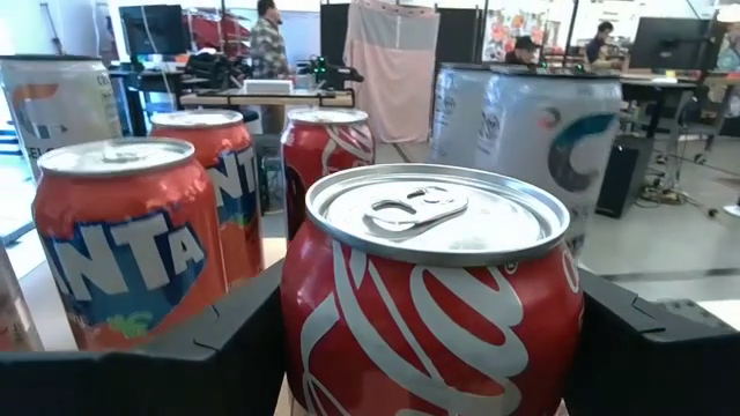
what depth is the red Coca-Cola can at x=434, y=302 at Close to 0.2 ft.
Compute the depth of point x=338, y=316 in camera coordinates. It's roughly 0.2 ft from the lens.
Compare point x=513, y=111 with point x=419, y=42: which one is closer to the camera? Point x=513, y=111 is nearer.
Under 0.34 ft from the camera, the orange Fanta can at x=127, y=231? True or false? false
